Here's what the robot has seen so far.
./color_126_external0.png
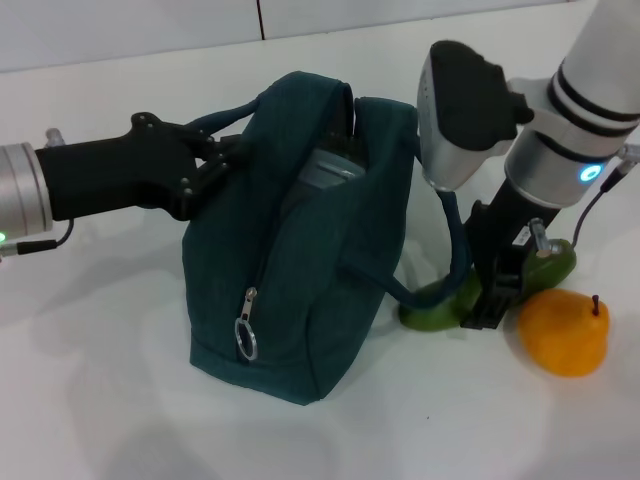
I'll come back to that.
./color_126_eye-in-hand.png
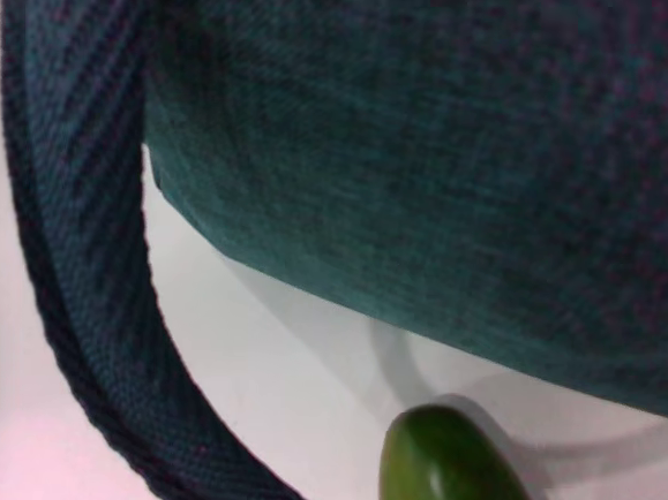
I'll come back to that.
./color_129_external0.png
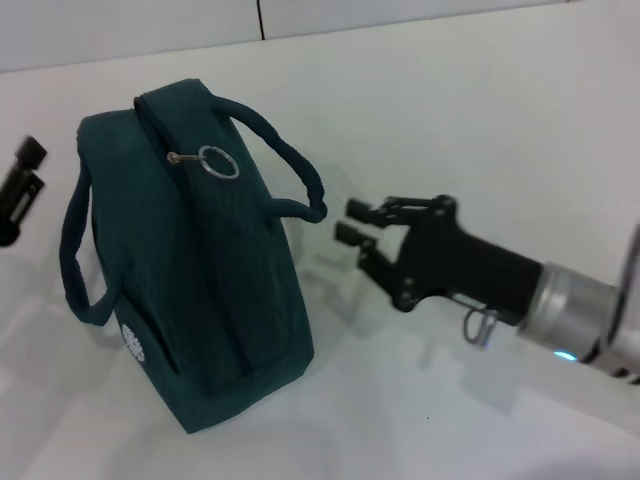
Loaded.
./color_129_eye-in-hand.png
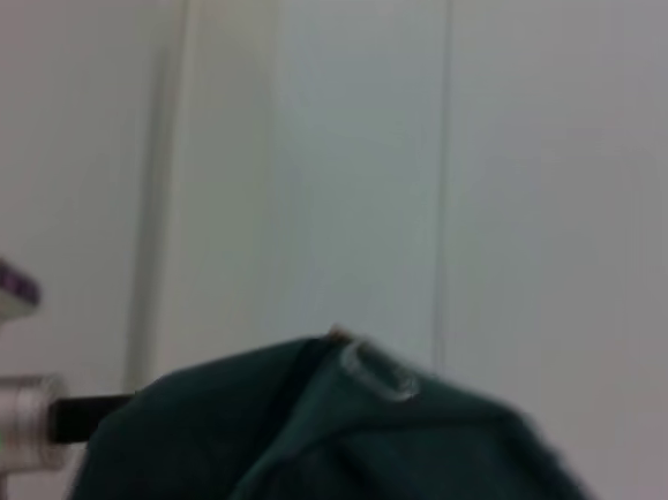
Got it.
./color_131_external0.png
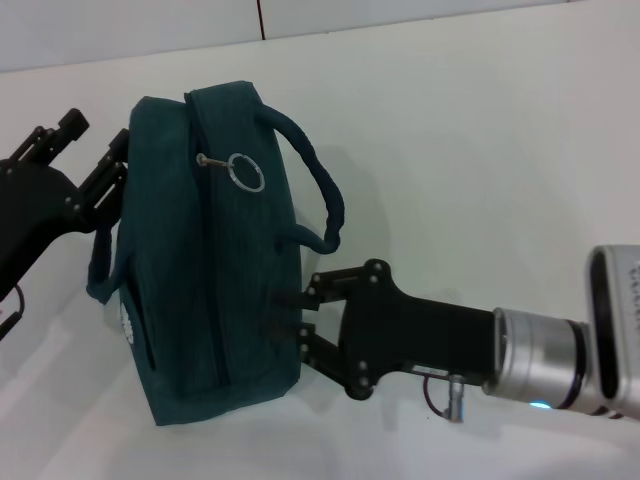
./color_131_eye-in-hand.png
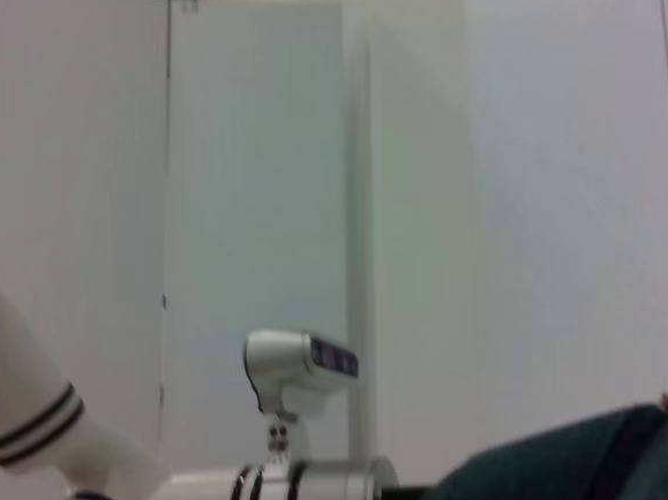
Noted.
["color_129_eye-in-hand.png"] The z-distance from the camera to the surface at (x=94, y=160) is one hundred twenty-eight centimetres.
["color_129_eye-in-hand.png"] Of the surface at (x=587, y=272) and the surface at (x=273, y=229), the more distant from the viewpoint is the surface at (x=273, y=229).
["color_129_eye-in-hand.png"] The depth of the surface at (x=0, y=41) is one hundred twenty-three centimetres.
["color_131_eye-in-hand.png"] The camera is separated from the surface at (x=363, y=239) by one hundred thirty-eight centimetres.
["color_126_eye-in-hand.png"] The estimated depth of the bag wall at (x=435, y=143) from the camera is eleven centimetres.
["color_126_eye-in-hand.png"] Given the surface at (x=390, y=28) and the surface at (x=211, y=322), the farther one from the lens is the surface at (x=211, y=322).
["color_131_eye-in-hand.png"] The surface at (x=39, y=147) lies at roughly one hundred twenty-six centimetres from the camera.
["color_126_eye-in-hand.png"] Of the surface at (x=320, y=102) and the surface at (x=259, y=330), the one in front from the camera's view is the surface at (x=320, y=102).
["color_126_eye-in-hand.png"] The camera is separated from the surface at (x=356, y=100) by eleven centimetres.
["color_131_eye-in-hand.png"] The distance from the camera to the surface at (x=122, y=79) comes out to one hundred thirty-one centimetres.
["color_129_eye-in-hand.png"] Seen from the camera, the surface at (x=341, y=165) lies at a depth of eighty-nine centimetres.
